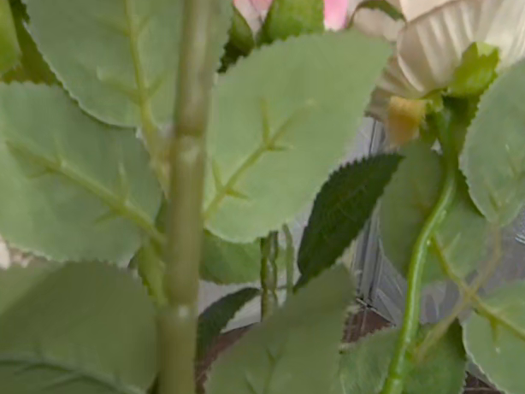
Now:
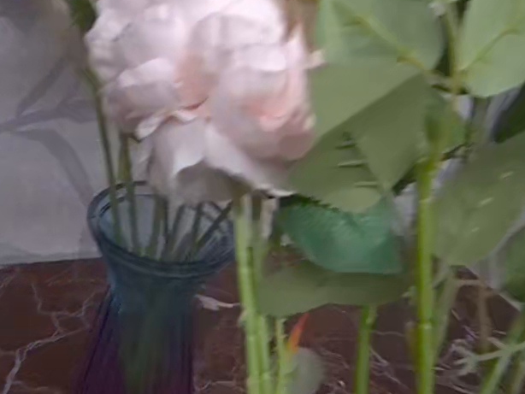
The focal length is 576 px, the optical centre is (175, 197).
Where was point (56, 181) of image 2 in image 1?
out of view
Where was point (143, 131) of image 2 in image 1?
out of view
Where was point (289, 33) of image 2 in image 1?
out of view
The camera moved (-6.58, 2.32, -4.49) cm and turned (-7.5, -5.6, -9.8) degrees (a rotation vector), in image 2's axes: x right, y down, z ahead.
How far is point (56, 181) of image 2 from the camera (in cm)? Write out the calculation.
In image 1: out of view, so can't triangulate
Depth by eye ≈ 69.8 cm
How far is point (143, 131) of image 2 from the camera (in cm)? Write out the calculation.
In image 1: out of view, so can't triangulate
Depth by eye ≈ 17.2 cm
